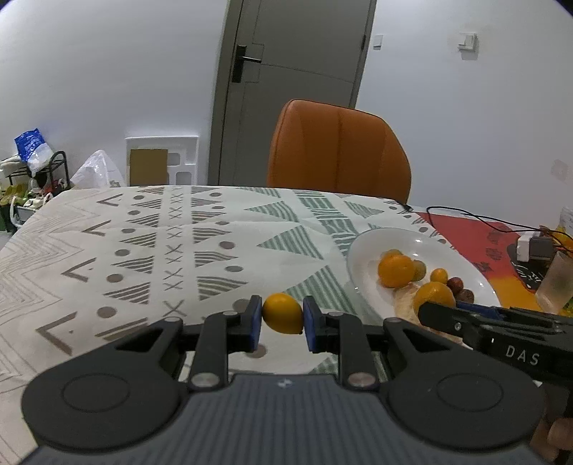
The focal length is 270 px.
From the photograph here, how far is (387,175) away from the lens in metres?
0.770

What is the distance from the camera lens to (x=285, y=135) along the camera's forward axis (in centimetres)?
61.5

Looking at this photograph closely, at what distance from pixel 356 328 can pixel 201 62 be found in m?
1.605

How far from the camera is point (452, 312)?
0.485 ft

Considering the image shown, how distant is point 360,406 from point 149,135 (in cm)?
168.4

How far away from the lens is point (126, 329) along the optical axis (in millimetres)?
183

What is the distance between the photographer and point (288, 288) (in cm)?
26.4

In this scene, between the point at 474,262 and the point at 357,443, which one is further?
the point at 474,262

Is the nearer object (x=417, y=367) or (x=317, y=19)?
(x=417, y=367)

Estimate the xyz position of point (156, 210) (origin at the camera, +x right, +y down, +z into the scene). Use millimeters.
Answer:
(-182, -41, 348)

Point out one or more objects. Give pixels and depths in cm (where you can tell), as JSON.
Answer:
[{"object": "small yellow-orange fruit", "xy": [283, 317], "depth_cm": 13.0}, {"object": "orange chair", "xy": [338, 150], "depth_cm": 74.5}, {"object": "white plate", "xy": [362, 258], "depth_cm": 29.3}, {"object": "white adapter", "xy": [526, 247]}, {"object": "frosted cup", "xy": [557, 283]}]

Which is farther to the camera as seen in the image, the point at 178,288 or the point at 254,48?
the point at 254,48

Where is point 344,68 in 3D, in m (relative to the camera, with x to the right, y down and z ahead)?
(0.380, -1.076, 1.404)

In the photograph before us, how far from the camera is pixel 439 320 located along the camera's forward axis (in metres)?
0.156

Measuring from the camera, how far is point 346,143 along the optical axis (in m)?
0.744

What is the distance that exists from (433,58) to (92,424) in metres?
1.406

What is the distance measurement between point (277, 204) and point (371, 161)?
0.485m

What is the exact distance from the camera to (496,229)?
56.4 cm
